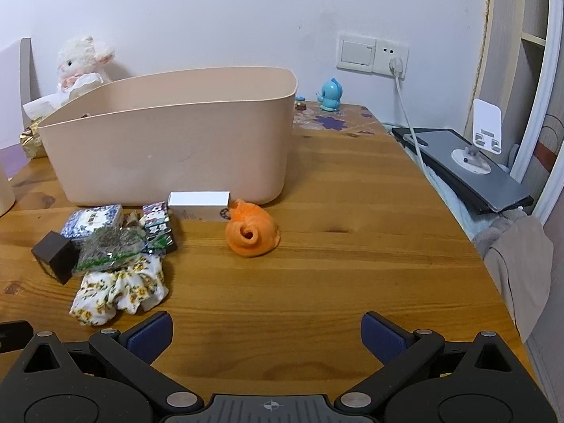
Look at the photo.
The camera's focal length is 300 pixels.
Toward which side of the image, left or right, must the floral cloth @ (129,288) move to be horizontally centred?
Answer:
right
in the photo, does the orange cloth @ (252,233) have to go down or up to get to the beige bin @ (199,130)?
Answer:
up
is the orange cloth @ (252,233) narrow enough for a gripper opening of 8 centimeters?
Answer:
yes
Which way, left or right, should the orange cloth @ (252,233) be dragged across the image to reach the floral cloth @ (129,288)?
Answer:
left
